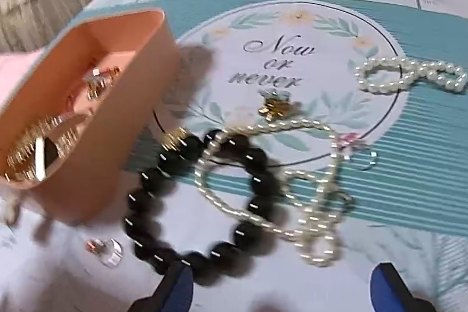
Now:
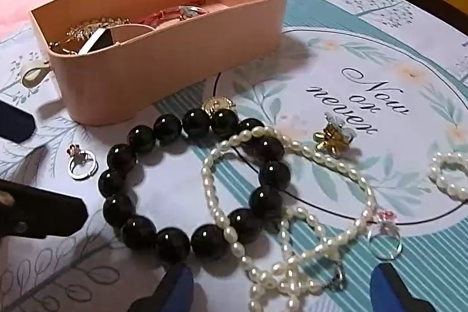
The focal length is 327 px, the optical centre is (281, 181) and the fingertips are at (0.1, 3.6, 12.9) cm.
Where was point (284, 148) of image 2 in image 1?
[246, 136]
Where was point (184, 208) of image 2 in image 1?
[211, 226]
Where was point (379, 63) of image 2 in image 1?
[268, 24]
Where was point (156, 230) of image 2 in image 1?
[205, 255]
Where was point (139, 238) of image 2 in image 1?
[196, 270]
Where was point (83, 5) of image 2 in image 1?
[5, 131]
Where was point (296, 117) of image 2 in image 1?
[237, 107]
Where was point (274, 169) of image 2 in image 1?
[253, 157]
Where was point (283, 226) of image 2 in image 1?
[286, 191]
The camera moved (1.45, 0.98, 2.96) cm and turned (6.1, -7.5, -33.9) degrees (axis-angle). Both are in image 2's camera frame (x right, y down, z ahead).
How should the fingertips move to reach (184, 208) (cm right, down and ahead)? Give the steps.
Match in image 1: (211, 226)
Lens distortion: small
Corrected for the turn = (211, 226) rotated by (-6.1, 7.5, 33.9) degrees = (229, 224)
Disparity in x = 229 - 184 = 45 px
Pixels from centre = 229 - 281 = -52 px
Depth = (focal length * move right - pixels from centre * move ahead) / disparity = (327 * 1.45 - (-52) * 2.96) / 45 = (474.15 - (-153.92)) / 45 = 628.07 / 45 = 14.0 cm
Right of the camera: about -4.3 cm
Down from the camera: about 1.2 cm
From the fingertips = (right, down, depth) - fingertips = (-4.3, 1.2, 14.0) - (0.1, 3.6, 12.9) = (-4.4, -2.4, 1.1) cm
Between the fingers? no
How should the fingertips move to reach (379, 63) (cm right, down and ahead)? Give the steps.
Match in image 1: (268, 24)
Lens distortion: too large to triangulate
Estimated depth: about 24.3 cm
Right of the camera: about 7.9 cm
Down from the camera: about -9.5 cm
From the fingertips = (right, down, depth) - fingertips = (7.9, -9.5, 24.3) - (0.1, 3.6, 12.9) = (7.8, -13.1, 11.4) cm
Between the fingers? no
